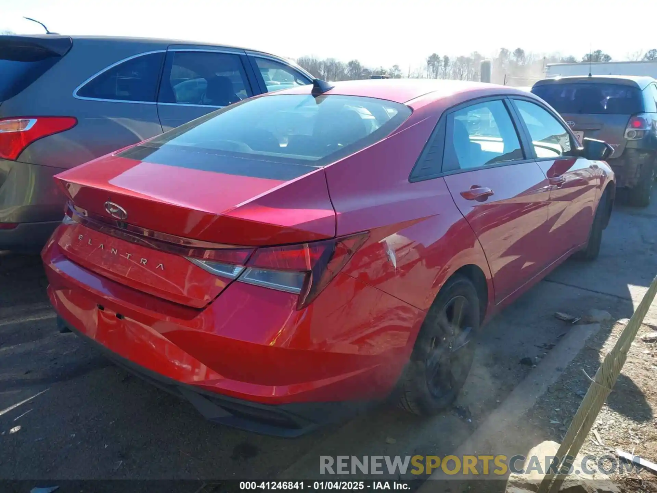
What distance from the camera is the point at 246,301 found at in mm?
1777

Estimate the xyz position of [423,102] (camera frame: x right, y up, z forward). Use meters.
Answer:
(0.47, 0.71, 2.61)

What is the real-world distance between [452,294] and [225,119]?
1560mm

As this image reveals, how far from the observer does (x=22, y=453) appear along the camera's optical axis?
2338 millimetres

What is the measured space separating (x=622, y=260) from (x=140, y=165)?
4615mm

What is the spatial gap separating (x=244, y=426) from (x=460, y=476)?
1032 millimetres

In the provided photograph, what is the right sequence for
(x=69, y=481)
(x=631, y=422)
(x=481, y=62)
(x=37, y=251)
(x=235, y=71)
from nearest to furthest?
(x=69, y=481)
(x=631, y=422)
(x=37, y=251)
(x=235, y=71)
(x=481, y=62)

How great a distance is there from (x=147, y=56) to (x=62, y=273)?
257 cm

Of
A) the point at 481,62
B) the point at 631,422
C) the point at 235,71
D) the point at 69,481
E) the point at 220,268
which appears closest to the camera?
the point at 220,268

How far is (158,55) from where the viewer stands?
433cm

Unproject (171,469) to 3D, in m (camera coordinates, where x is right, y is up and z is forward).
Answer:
(-0.68, -0.97, 2.28)

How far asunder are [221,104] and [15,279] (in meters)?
2.24

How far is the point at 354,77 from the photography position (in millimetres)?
20250

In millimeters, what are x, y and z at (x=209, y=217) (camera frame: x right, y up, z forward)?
(-402, 99, 1781)

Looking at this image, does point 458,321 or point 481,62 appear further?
point 481,62

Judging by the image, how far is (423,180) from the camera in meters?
2.37

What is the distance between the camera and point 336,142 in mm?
2346

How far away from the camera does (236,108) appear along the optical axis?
3152 millimetres

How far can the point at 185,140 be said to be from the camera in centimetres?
267

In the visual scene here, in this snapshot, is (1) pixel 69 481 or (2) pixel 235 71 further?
(2) pixel 235 71

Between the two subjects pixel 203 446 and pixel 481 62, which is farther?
pixel 481 62

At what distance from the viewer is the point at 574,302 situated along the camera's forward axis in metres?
4.09

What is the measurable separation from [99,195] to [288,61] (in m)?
3.84
